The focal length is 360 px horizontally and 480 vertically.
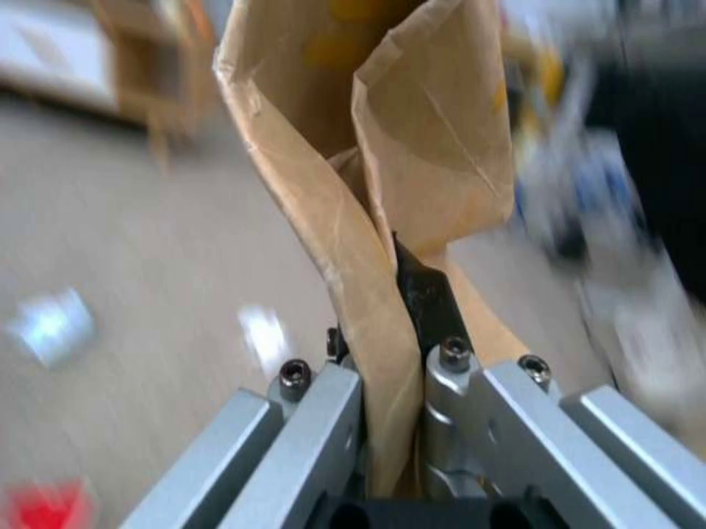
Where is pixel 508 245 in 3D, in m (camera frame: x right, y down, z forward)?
(0.649, -0.052, 1.491)

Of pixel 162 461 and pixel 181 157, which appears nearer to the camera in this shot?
pixel 162 461

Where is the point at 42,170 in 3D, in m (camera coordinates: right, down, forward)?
(-0.960, -0.211, 1.094)

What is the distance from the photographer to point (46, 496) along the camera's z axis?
433mm

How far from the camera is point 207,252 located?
960mm

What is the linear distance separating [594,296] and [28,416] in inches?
60.99

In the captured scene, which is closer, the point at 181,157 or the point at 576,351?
the point at 576,351

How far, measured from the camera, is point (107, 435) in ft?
1.751

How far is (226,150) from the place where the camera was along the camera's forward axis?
5.242 ft

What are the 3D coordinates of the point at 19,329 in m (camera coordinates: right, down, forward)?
(-0.596, 0.091, 0.633)

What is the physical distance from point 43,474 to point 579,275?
164.1 cm

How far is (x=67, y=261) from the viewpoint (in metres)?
0.808

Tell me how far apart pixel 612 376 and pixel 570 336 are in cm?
13.4

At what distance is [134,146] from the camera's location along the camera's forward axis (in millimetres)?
1409

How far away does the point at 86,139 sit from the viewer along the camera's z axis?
1352 mm

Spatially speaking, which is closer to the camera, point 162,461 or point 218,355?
point 162,461

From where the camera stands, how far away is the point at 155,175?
1.257 metres

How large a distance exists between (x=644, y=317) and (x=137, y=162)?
5.567ft

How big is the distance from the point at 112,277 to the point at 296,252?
46.0 centimetres

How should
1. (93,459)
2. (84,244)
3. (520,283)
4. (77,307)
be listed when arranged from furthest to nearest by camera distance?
1. (520,283)
2. (84,244)
3. (77,307)
4. (93,459)

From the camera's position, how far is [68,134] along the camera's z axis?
1.350 meters

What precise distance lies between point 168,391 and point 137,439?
3.24 inches

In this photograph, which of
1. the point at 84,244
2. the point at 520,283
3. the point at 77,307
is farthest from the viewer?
the point at 520,283
